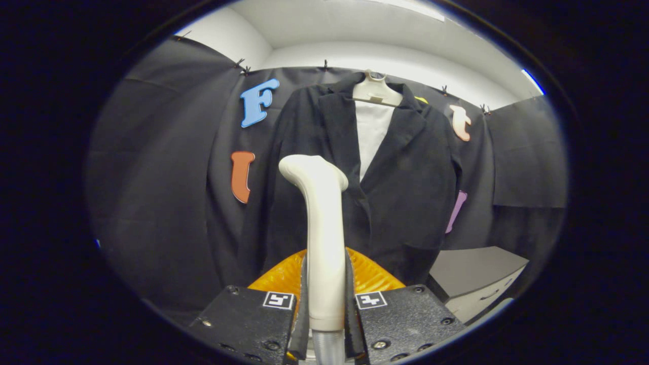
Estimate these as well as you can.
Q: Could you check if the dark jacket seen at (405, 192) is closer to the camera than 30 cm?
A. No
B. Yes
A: B
